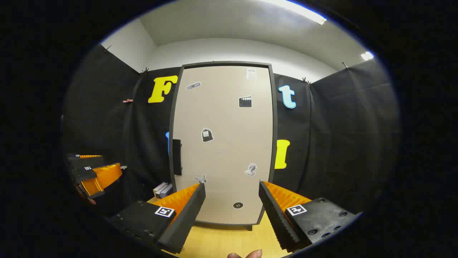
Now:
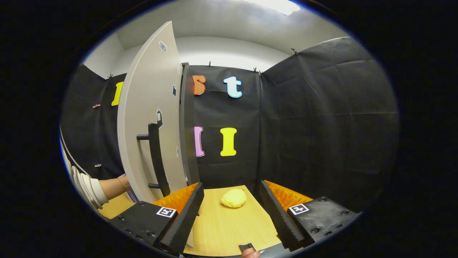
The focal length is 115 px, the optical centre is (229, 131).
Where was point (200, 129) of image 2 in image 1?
hidden
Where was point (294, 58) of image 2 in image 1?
[345, 73]
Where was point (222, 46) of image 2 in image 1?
[269, 51]
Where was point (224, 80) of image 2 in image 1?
[279, 88]
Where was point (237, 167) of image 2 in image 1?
[283, 180]
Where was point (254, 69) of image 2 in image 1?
[304, 79]
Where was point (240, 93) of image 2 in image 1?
[294, 104]
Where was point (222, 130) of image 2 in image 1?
[277, 142]
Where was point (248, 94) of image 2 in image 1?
[300, 105]
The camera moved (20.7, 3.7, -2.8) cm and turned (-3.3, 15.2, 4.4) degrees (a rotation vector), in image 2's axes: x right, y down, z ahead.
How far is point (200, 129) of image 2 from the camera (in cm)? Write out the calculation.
In image 1: hidden, so can't triangulate
Depth by eye: about 95.8 cm
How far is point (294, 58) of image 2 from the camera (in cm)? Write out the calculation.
In image 1: (345, 73)
Lens distortion: too large to triangulate
Depth by eye: about 59.9 cm
